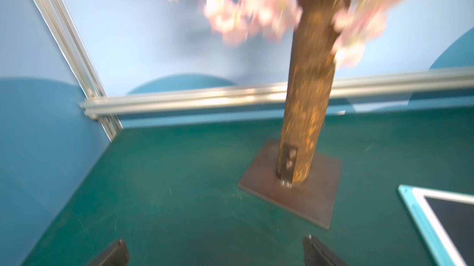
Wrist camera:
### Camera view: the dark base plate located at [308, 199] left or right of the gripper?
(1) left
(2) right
(2) right

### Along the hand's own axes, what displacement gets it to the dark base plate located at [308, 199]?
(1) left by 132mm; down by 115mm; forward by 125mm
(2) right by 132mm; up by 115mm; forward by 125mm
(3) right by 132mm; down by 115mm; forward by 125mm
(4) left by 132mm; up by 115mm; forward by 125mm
(3) right by 132mm; down by 115mm; forward by 125mm

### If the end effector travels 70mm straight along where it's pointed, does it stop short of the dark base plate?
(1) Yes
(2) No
(1) Yes

